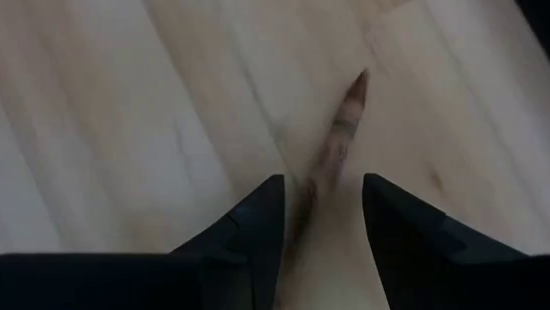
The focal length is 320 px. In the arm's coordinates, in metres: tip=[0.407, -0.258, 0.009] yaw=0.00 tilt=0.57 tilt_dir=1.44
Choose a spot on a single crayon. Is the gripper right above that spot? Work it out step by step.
Single crayon: pixel (342, 132)
Going straight down, the gripper lands at: (324, 187)
Offset right in the image ≈ 0.007 m
Offset up in the image ≈ 0.020 m
Image right, in the arm's axes = (cos(yaw), sin(yaw)) = (cos(0.00), sin(0.00)) = (1.000, 0.000)
Image up, in the arm's axes = (-sin(yaw), cos(yaw)) = (0.000, 1.000)
Move = offset right · image right + offset up · image up = 0.007 · (1.000, 0.000) + 0.020 · (0.000, 1.000) = (0.007, 0.020) m
New position = tip + move = (0.407, -0.258) + (0.007, 0.020) = (0.414, -0.238) m
Distance to move = √(0.007² + 0.020²) = 0.021 m
Lined up (within 0.02 m)? 0.021 ≥ 0.02, so no
